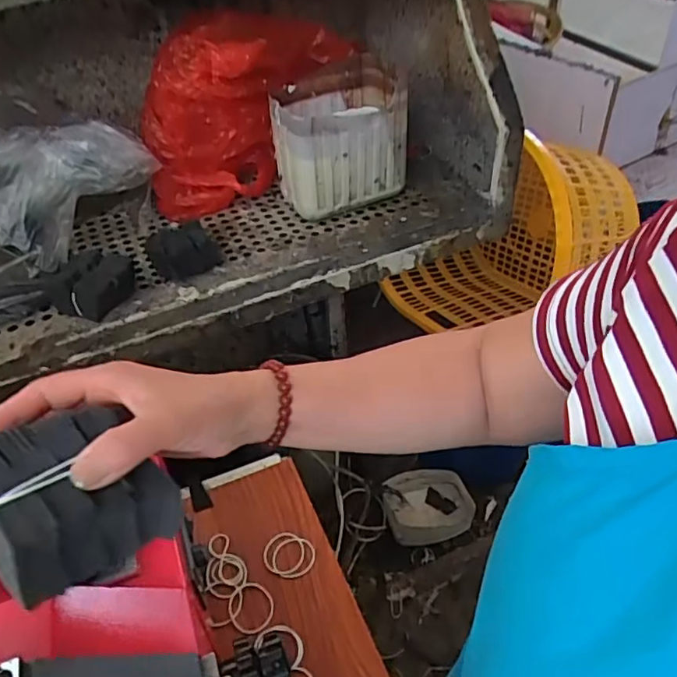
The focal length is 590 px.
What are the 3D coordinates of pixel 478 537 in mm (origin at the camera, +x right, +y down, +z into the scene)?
(327, 463, 1366)

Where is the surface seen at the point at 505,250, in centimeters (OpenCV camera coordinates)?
(39.8, -20.9, 139.5)

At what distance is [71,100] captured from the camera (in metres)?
0.995

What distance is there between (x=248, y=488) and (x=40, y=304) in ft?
1.338

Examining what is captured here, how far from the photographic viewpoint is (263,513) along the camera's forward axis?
26.76 inches

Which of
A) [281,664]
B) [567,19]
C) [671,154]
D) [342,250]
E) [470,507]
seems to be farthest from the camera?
[567,19]

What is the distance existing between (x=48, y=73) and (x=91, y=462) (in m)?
0.901

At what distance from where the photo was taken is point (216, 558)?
0.647 metres

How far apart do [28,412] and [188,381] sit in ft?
0.290

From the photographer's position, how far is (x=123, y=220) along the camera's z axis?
39.90 inches

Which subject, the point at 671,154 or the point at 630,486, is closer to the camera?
the point at 630,486

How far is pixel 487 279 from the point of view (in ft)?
4.809

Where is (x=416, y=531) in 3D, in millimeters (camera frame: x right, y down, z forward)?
(175, 435, 1319)

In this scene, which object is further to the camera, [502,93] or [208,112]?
[208,112]

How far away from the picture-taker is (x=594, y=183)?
1.079m

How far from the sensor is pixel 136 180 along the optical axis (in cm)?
91.7

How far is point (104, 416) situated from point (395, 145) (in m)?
0.688

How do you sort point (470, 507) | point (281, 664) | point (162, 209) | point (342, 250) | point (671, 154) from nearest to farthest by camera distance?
point (281, 664) → point (342, 250) → point (162, 209) → point (470, 507) → point (671, 154)

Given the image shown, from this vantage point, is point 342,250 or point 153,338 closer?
point 153,338

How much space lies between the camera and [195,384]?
355 millimetres

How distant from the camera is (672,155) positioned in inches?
63.60

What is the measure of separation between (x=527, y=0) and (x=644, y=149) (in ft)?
2.629

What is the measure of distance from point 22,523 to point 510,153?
77.7 cm
